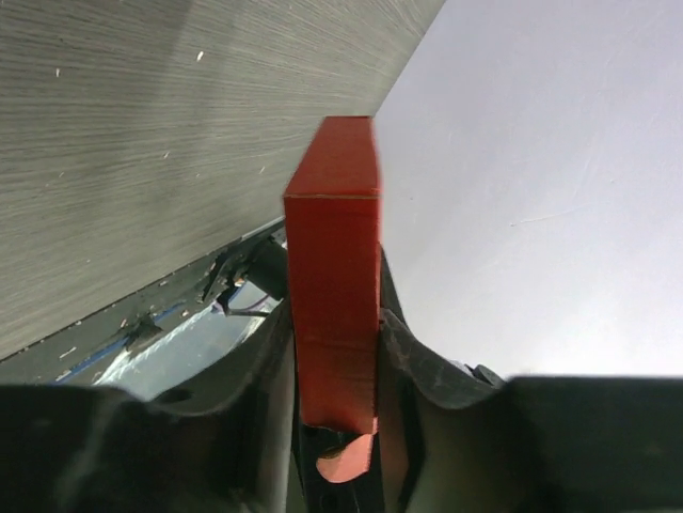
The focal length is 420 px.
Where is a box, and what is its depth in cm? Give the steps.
Location: (333, 246)
Opposite edges: (289, 275), (379, 275)
Span in the image = 379 - 289 = 90 px
Actual span ≈ 2.4 cm
Depth = focal length · actual span / span in the image = 420 · 2.4 / 90 = 11.2 cm
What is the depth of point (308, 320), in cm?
12.0
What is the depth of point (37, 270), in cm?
21.6
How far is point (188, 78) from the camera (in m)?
0.23
